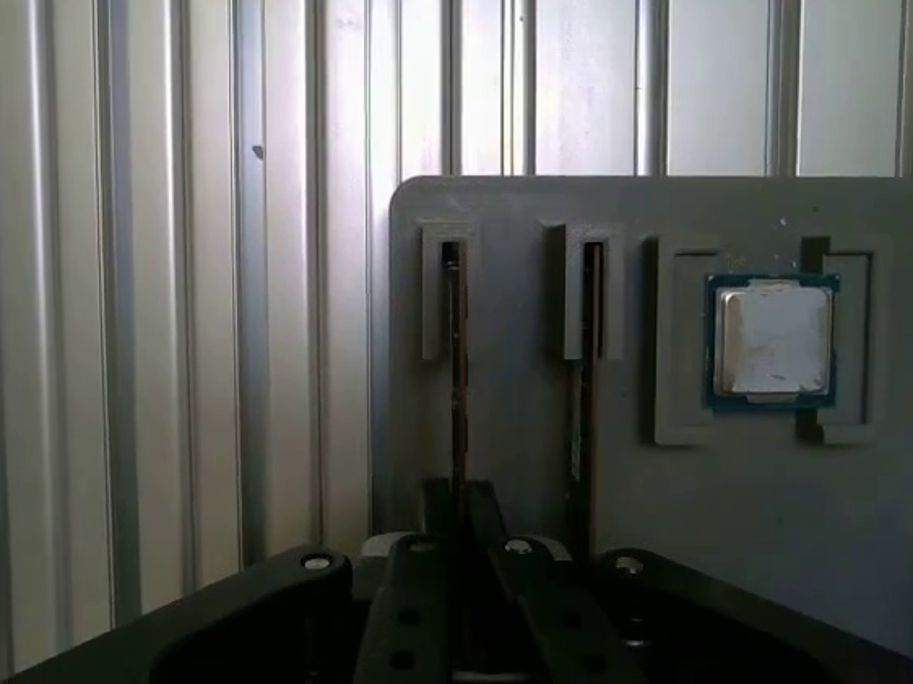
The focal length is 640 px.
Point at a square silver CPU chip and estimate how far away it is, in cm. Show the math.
Position in the image: (772, 342)
Opposite edges: (772, 278), (772, 402)
Size in the image = 402 - 278 = 124 px
Physical size ≈ 3.4 cm
Depth = focal length × physical size / size in the image = 640 × 3.4 / 124 = 17.5 cm
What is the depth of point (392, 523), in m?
0.19
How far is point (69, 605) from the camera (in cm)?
19.4
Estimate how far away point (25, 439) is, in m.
0.19
